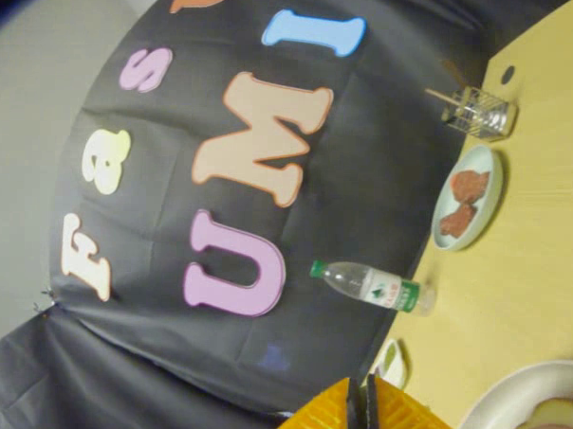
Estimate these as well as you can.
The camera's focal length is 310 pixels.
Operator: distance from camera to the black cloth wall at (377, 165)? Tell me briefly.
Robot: Approximately 0.765 meters.
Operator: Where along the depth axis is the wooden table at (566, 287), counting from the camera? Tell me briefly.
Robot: Roughly 0.183 meters.
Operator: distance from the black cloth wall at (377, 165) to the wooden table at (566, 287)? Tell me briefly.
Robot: It comes to 0.620 meters.
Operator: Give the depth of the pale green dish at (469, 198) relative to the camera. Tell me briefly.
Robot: Maybe 0.466 meters.
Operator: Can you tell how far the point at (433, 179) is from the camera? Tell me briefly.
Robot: Roughly 0.733 meters.
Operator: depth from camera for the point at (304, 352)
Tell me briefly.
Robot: About 0.822 meters.
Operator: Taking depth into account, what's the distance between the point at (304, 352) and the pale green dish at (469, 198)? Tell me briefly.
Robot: It comes to 0.669 meters.
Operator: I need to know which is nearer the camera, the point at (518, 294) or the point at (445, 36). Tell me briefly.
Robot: It looks like the point at (518, 294) is nearer.
